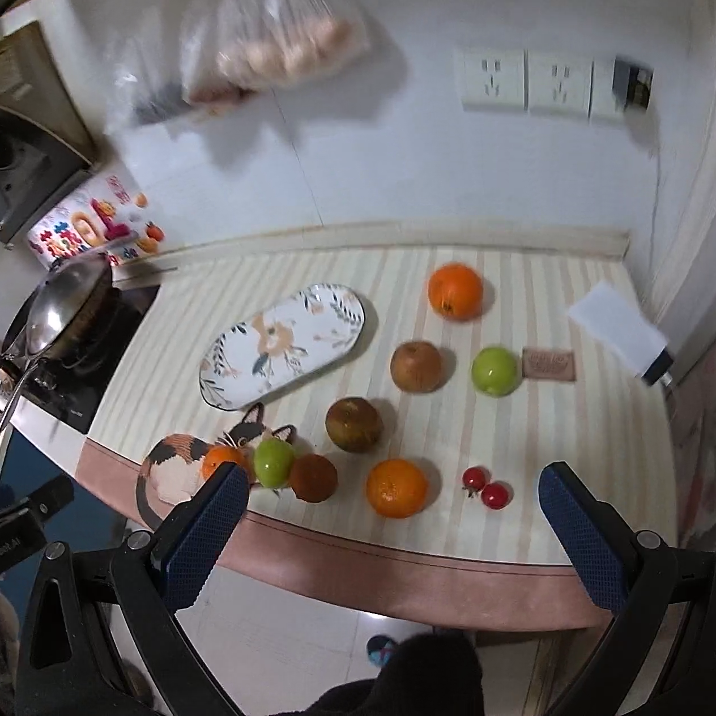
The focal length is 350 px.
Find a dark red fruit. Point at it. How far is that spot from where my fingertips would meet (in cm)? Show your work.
Where the fingertips would meet: at (396, 460), depth: about 12.9 cm
Dark red fruit: at (312, 477), depth: about 34.9 cm
Ahead = object depth - fingertip depth = 34.9 - 12.9 = 22.0 cm
Right of the fingertips: about -8.6 cm
Down from the fingertips: about 8.3 cm
Distance = sqrt(ahead^2 + right^2 + down^2) = sqrt(22.0^2 + (-8.6)^2 + 8.3^2) = 25.0 cm
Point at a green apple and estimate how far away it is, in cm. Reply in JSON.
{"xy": [273, 461], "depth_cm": 37.0}
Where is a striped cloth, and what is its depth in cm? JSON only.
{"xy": [566, 433], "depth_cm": 38.1}
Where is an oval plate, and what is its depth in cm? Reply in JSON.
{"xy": [283, 345], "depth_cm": 51.7}
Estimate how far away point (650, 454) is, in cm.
34.1
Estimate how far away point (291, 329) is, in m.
0.53
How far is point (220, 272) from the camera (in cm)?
68.0
